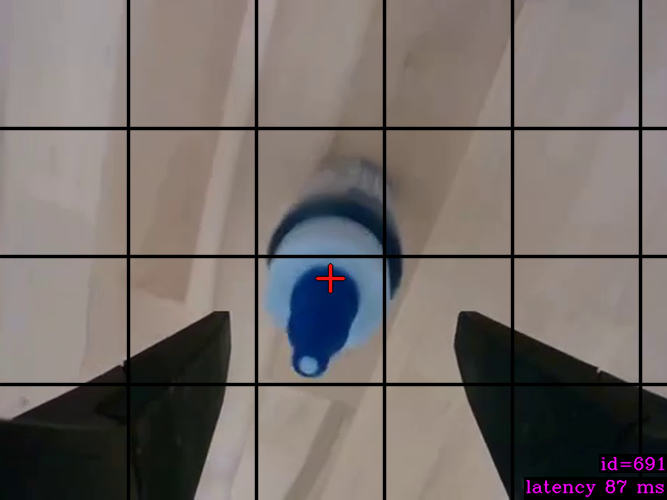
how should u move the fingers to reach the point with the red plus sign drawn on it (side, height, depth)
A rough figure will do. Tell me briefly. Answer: Travel 0.01 m left, 0.02 m up and 0.01 m back.
